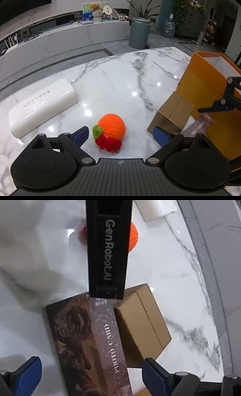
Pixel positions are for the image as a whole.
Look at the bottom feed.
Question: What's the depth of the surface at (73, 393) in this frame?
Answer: about 0.174 m

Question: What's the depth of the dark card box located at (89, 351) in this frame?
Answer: about 0.150 m

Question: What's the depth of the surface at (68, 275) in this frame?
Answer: about 0.206 m

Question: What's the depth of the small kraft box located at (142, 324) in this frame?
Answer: about 0.177 m

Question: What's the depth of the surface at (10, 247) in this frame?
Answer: about 0.171 m

